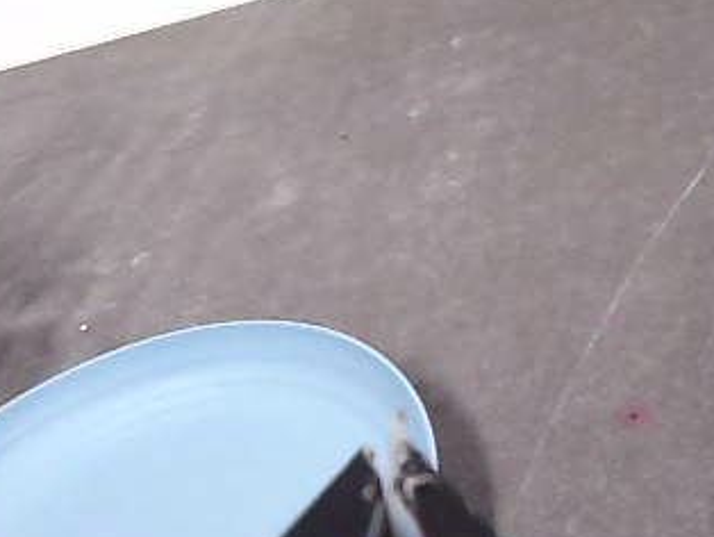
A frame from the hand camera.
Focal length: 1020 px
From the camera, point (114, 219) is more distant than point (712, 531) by eleven inches.
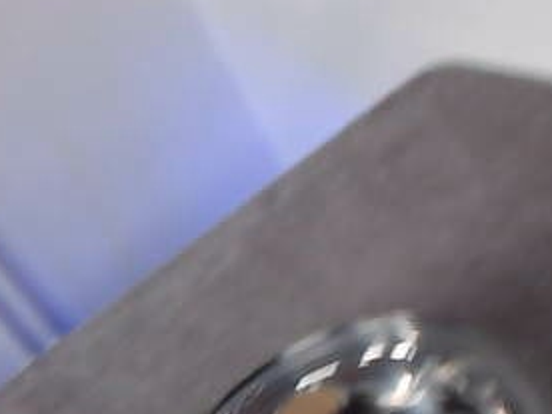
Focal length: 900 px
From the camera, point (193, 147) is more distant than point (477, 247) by thirty-seven inches.
